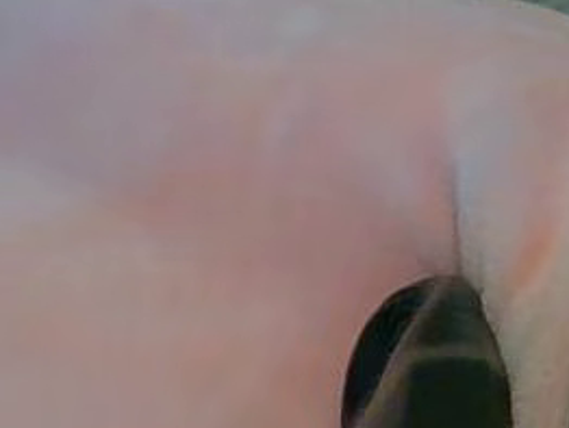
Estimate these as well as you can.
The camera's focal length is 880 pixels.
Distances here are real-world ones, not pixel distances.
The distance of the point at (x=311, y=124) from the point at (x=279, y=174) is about 0.3 inches.
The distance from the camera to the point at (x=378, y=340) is 3.7 inches.
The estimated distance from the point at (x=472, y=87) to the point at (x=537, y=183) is 0.9 inches.
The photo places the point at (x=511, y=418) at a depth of 2.6 inches.
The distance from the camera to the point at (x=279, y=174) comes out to 4.9 inches.
